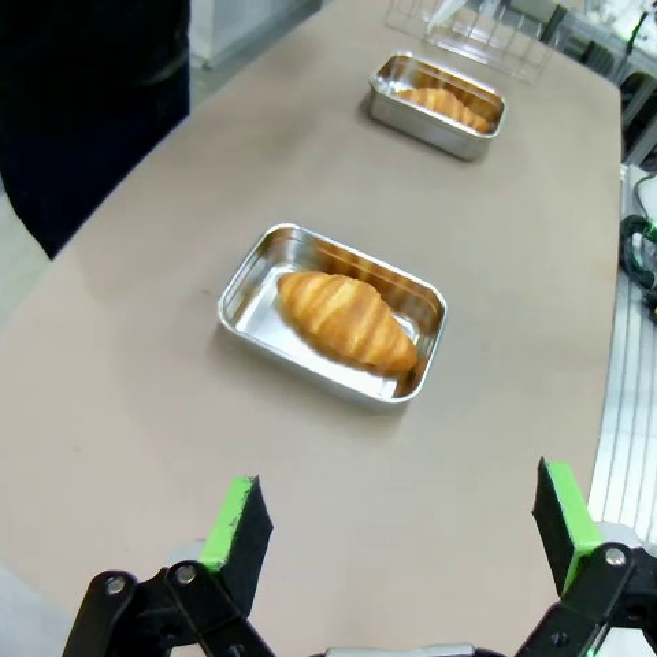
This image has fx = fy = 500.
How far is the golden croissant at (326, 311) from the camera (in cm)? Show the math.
True size: about 12.9 cm
Opposite edges: (279, 296), (410, 340)
Size in pixels = sqrt((410 - 279)^2 + (340 - 296)^2) = 138 px
Distance = focal length * true size / size in pixels = 500 * 12.9 / 138 = 46.7 cm
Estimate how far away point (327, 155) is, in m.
0.584
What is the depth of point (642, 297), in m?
0.824
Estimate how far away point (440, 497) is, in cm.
42.4
